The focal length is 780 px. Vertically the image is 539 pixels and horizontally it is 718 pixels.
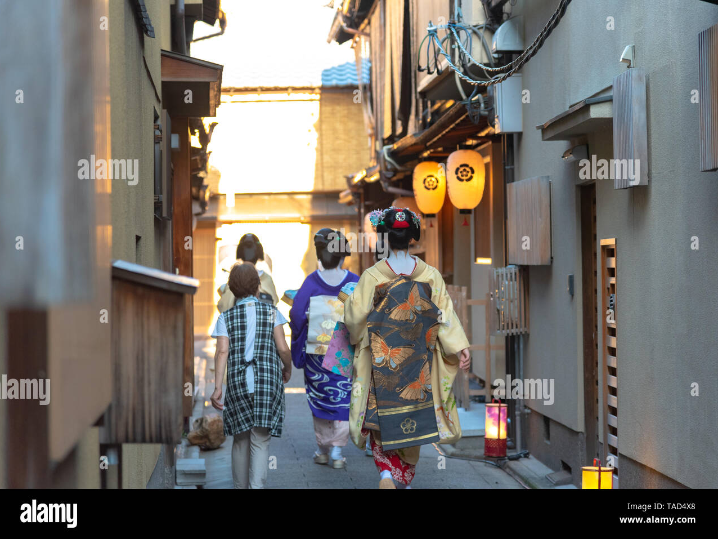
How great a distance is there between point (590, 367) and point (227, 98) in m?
19.5

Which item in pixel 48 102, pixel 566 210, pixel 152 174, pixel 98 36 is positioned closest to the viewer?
pixel 48 102

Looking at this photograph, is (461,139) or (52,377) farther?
(461,139)

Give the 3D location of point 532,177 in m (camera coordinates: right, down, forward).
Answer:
(1.94, -1.02, 8.71)

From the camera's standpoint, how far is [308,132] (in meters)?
25.0

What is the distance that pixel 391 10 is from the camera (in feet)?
52.7

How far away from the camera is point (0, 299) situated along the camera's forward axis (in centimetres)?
229

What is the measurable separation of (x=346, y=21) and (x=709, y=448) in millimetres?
17862

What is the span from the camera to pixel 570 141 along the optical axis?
25.2ft

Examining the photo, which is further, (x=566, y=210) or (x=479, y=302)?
(x=479, y=302)

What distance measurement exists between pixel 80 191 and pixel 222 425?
6.97 meters

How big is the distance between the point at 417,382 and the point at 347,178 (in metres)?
15.3

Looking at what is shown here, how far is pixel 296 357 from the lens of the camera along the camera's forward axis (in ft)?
28.7

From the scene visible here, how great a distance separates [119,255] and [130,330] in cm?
119

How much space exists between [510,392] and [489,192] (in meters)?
4.15

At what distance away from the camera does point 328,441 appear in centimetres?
836

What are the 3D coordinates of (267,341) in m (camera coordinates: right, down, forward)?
(-0.76, 0.60, 6.50)

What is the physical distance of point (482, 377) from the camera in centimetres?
1285

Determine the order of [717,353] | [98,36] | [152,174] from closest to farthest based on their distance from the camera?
[98,36], [717,353], [152,174]

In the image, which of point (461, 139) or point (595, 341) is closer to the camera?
point (595, 341)

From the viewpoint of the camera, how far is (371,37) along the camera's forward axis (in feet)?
64.3

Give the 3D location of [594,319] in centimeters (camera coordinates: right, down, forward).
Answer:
(228, 48, 757)

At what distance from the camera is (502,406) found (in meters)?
8.35
